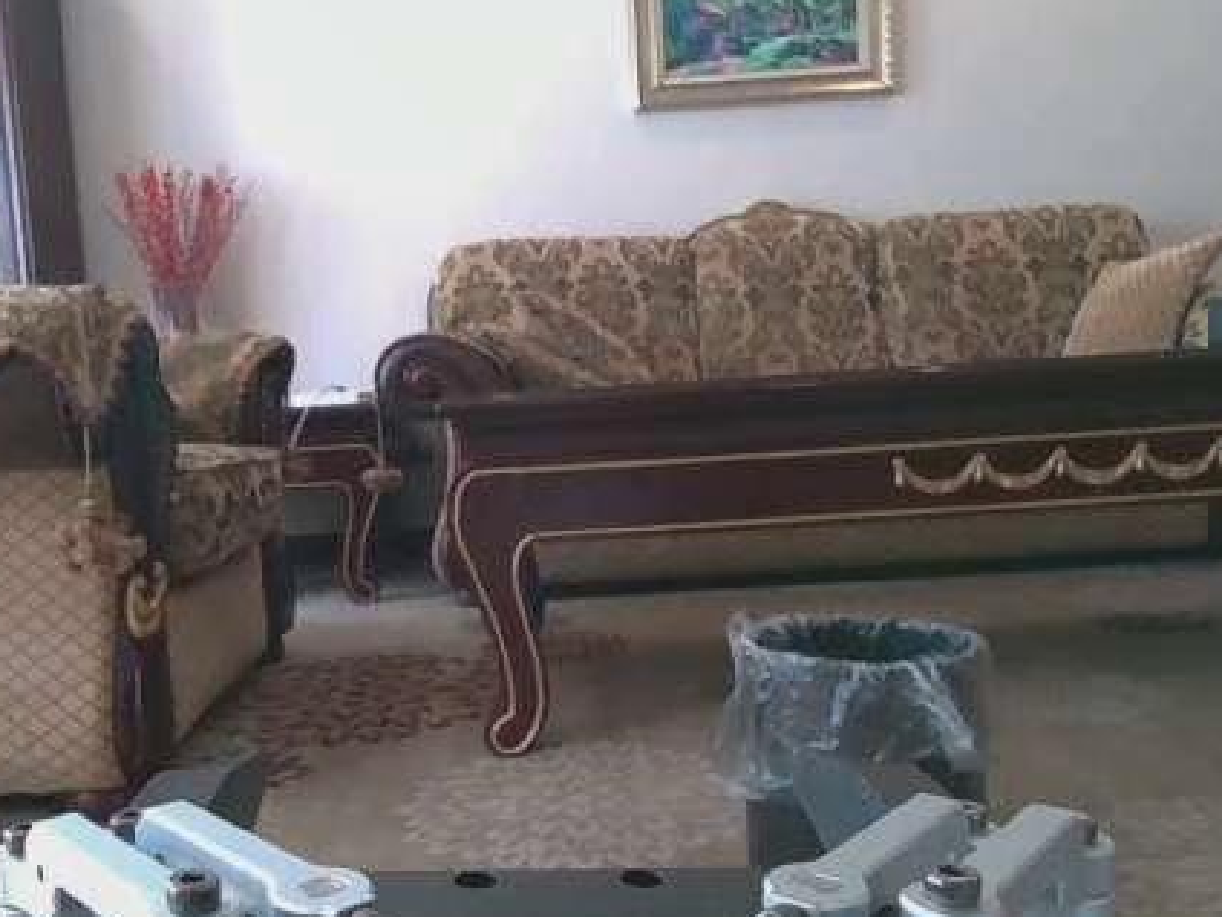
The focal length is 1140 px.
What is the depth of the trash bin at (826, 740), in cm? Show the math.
True size ≈ 24.3 cm
Edges: (716, 736), (984, 748)
Size in pixels = √((984 - 716)² + (748 - 736)²) = 268 px
Distance = focal length · true size / size in pixels = 1140 · 24.3 / 268 = 103.4 cm
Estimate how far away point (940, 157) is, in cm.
353.9
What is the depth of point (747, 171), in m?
3.571
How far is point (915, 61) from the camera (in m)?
3.515
